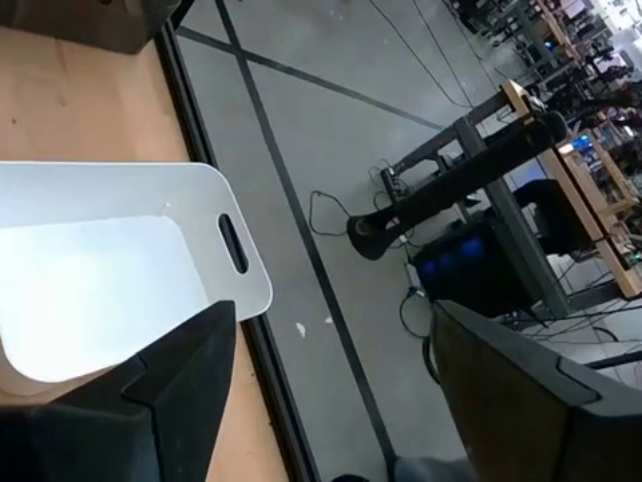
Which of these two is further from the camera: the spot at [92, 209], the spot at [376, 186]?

spot at [376, 186]

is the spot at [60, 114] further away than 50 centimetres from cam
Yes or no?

No

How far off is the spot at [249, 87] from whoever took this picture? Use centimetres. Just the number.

210

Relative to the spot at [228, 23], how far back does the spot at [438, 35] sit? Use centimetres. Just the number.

235

